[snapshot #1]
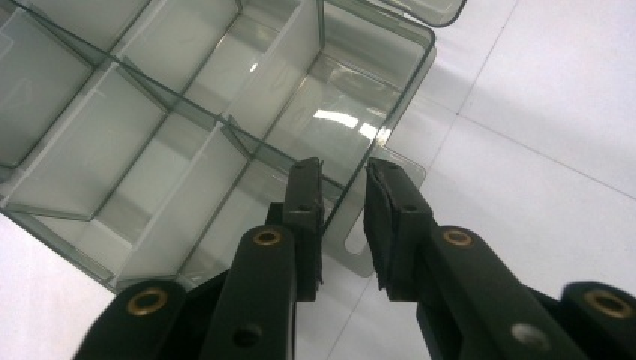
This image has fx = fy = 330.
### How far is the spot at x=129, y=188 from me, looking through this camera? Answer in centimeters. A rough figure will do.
~15 centimetres

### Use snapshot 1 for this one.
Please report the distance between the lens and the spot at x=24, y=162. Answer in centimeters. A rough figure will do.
~16 centimetres

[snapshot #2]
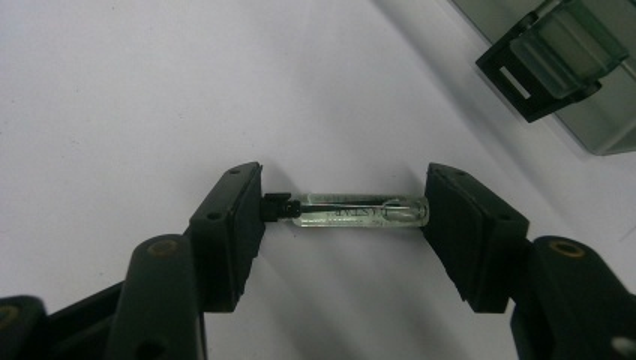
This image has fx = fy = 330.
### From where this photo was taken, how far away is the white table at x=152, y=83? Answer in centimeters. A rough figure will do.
~11 centimetres

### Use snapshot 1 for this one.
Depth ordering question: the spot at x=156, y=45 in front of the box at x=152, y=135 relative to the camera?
yes

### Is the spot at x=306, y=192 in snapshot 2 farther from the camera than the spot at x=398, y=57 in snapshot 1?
no

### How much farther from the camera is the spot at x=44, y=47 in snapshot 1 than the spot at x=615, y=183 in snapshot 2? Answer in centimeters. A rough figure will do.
3 centimetres

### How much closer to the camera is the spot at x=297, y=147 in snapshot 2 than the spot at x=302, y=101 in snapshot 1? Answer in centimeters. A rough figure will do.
4 centimetres

